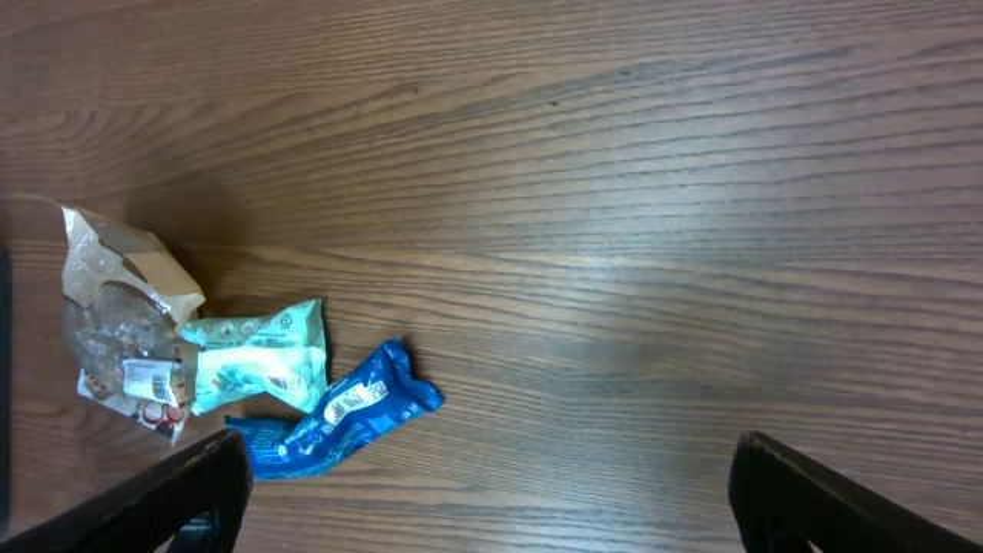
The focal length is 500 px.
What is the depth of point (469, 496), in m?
0.35
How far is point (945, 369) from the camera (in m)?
0.26
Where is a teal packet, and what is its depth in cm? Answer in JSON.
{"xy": [264, 352], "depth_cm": 36.0}
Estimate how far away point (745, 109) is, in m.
0.29
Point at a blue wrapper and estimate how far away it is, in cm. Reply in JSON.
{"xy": [377, 398], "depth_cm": 33.5}
